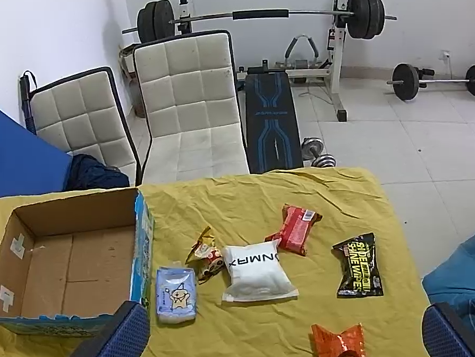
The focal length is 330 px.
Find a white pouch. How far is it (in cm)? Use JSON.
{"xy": [256, 271], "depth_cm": 55.3}
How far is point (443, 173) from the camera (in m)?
1.830
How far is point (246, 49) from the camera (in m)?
2.166
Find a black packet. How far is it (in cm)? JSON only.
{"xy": [356, 267], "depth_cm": 58.9}
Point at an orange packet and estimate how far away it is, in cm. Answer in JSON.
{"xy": [341, 349], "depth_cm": 47.0}
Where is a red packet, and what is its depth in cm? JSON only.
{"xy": [299, 230], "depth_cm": 63.0}
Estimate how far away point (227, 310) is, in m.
0.552
